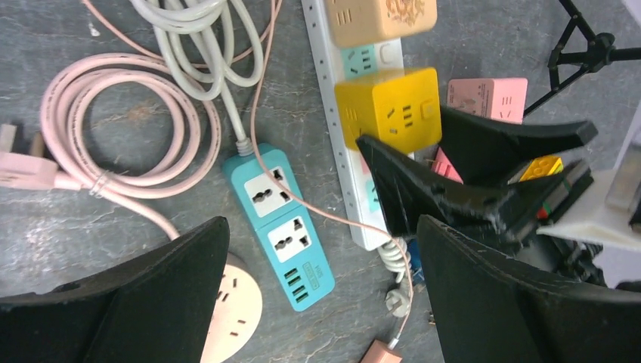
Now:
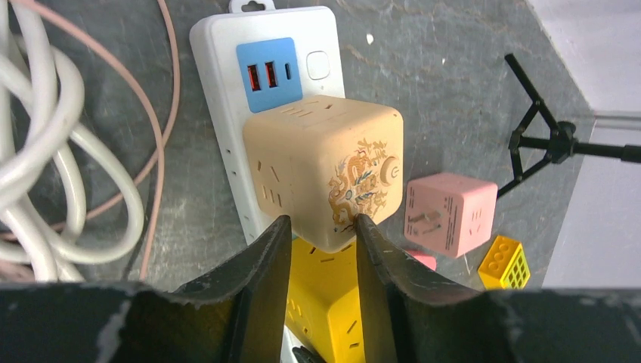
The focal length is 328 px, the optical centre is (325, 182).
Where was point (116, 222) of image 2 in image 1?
[245, 70]
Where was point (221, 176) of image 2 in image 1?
[308, 49]
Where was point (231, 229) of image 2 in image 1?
[314, 91]
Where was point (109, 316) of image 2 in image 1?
on the gripper
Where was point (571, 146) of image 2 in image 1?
[607, 53]
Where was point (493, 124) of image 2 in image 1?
[532, 42]
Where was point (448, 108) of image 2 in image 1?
[486, 21]
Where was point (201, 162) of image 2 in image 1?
[296, 36]
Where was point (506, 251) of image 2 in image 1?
[545, 165]
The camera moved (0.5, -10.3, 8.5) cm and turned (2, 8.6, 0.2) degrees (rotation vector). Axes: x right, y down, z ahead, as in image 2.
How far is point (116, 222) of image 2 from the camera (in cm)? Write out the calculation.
Same point in image 1: (245, 70)
Lens distortion: small
Without the rotation = (245, 70) rotated by (-2, -8.6, -0.2) degrees = (191, 78)
Shift in y = 78 - 222 = -144 px
Pixels from centre = 78 - 182 = -104 px
Depth = (focal length * move down - pixels from centre * move ahead) / shift = (328 * (-10.3) - (-104) * 8.5) / (-144) = (-3378.4 - (-884)) / (-144) = -2494.4 / (-144) = 17.3 cm
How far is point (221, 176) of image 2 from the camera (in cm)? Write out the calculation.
Same point in image 1: (308, 49)
Lens distortion: small
Without the rotation = (308, 49) rotated by (-2, -8.6, -0.2) degrees = (258, 60)
Shift in y = 60 - 176 = -116 px
Pixels from centre = 60 - 182 = -122 px
Depth = (focal length * move down - pixels from centre * move ahead) / shift = (328 * (-10.3) - (-122) * 8.5) / (-116) = (-3378.4 - (-1037)) / (-116) = -2341.4 / (-116) = 20.2 cm
